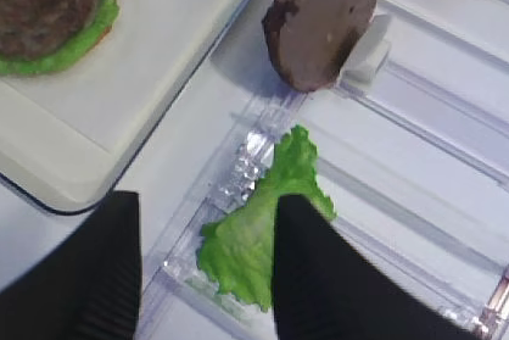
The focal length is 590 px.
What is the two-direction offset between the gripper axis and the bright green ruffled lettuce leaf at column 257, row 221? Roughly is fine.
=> 0.02 meters to the right, 0.10 meters down
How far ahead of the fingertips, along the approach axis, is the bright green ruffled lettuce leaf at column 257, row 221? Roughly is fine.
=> roughly 0.16 meters
